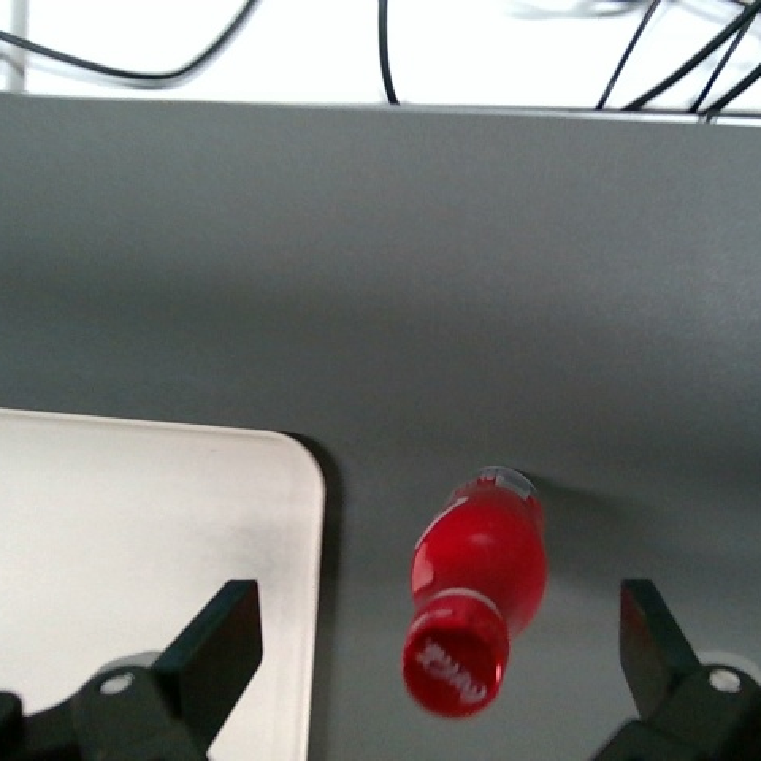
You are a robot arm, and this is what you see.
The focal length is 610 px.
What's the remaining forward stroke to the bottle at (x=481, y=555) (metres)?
0.048 m
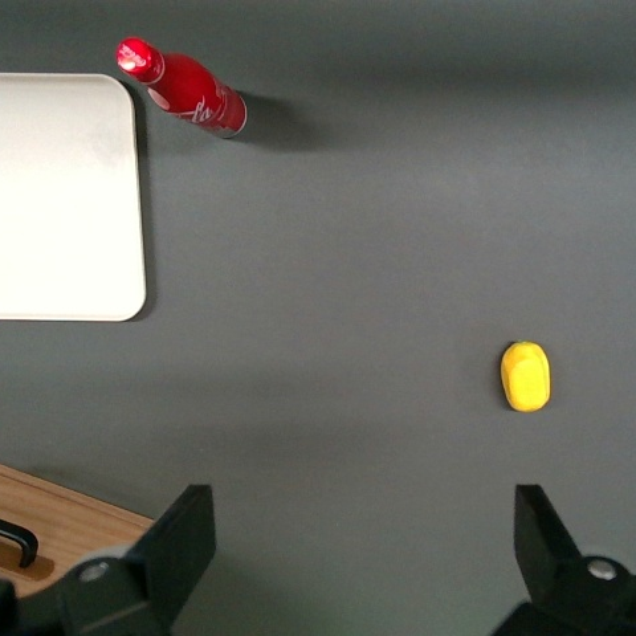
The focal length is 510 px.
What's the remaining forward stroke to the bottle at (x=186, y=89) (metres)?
0.298 m
